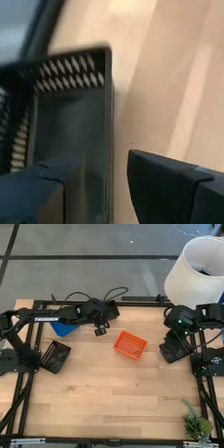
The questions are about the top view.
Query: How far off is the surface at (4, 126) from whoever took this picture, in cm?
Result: 25.4 cm
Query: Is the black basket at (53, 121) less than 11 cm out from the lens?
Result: no
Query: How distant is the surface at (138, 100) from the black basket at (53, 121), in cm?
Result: 8.4 cm
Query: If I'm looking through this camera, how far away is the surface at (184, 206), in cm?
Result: 6.4 cm
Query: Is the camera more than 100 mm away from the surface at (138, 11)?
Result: yes
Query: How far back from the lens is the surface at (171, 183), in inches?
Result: 2.8 in
